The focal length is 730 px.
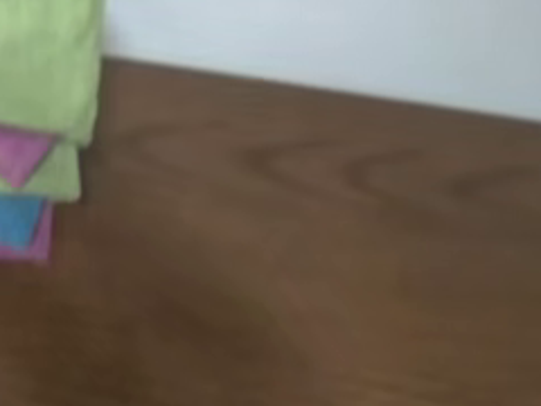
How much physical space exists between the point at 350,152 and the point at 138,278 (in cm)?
25.1

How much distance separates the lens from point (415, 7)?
0.725 metres

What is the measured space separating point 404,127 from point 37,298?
15.71 inches

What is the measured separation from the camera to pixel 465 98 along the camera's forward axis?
0.817m

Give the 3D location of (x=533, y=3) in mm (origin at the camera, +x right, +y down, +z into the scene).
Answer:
(239, -187, 741)

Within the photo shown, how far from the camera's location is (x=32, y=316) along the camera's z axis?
49.9 centimetres

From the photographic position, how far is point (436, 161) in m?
0.726

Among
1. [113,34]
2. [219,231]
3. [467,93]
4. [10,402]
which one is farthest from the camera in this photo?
[467,93]

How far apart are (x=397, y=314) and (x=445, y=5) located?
0.305 meters

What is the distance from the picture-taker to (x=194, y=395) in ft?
1.668

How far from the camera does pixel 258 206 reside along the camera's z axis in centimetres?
62.5

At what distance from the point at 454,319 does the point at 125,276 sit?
0.267m

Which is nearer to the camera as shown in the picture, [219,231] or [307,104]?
[219,231]

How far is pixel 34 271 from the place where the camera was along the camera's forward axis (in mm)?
519

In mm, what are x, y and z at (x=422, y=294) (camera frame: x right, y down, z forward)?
(118, 74, 628)

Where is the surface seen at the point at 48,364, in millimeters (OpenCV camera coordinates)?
(-152, 111, 484)

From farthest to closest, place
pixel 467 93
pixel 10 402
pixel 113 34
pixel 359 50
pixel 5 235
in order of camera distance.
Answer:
pixel 467 93 → pixel 359 50 → pixel 113 34 → pixel 5 235 → pixel 10 402

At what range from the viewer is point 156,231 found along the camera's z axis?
0.576 meters

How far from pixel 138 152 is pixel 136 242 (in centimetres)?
9.2

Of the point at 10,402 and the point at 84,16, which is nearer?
the point at 10,402

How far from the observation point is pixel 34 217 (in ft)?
1.676

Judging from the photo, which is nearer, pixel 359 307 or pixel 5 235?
pixel 5 235

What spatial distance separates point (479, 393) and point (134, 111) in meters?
0.358
